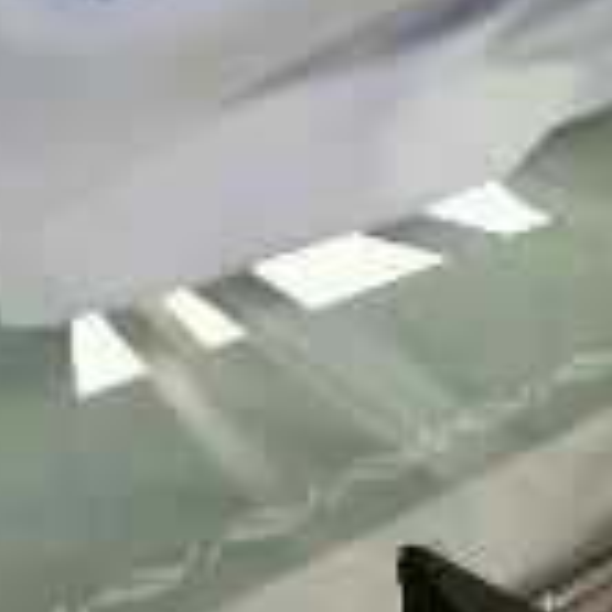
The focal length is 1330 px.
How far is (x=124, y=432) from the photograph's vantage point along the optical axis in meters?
0.277

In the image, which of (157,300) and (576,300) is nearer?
(157,300)

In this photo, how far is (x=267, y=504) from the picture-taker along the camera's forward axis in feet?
1.019

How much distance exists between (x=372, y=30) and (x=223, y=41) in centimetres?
3.7

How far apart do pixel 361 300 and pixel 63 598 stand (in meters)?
0.095

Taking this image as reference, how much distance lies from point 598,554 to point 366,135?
0.179 metres

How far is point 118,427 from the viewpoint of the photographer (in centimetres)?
27.5

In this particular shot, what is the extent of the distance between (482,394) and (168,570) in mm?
97

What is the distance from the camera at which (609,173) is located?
0.343m

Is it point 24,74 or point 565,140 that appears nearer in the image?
point 24,74

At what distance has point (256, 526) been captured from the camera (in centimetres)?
31.2

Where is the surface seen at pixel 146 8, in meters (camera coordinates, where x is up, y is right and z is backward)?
(0.055, -0.030, -0.247)

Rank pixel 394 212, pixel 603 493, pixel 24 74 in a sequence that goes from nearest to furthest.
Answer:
pixel 24 74 < pixel 394 212 < pixel 603 493

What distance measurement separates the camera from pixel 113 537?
0.934 ft

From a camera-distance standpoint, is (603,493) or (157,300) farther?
(603,493)

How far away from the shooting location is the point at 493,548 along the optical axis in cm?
37.4

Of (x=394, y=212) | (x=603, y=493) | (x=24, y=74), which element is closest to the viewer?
(x=24, y=74)

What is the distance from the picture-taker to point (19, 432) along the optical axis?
260 millimetres

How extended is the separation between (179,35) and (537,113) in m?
0.101

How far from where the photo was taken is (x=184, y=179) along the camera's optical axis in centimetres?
26.5

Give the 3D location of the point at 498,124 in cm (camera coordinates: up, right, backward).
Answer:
(4.2, 4.4, -31.2)

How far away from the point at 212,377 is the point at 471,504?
4.10 inches

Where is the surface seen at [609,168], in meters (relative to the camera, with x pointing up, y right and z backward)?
(0.034, 0.075, -0.342)
